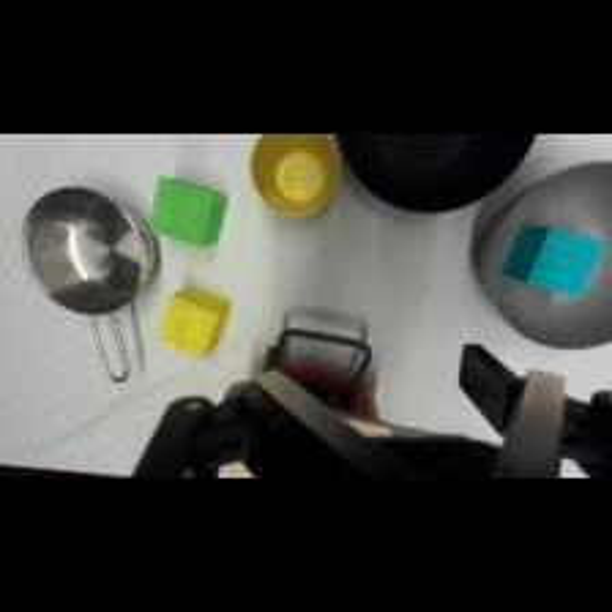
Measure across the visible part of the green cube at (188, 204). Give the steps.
Real size ~ 5.8 cm
Edges: (180, 239), (194, 183)
Apparent size = sqrt((194 - 180)**2 + (239 - 183)**2) = 58 px
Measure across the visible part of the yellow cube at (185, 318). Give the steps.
Real size ~ 5.9 cm
Edges: (168, 311), (219, 331)
Apparent size = sqrt((219 - 168)**2 + (331 - 311)**2) = 55 px
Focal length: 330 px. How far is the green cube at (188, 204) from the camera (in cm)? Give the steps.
Distance = focal length * real size / apparent size = 330 * 5.8 / 58 = 33.0 cm
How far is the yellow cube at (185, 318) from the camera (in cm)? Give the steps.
Distance = focal length * real size / apparent size = 330 * 5.9 / 55 = 35.4 cm
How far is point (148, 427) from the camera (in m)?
0.460
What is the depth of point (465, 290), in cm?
39.3
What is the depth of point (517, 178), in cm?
36.0
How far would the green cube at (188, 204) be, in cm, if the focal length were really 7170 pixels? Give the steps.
Distance = focal length * real size / apparent size = 7170 * 5.8 / 58 = 717.0 cm
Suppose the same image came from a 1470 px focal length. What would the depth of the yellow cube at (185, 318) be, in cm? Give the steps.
Distance = focal length * real size / apparent size = 1470 * 5.9 / 55 = 157.7 cm
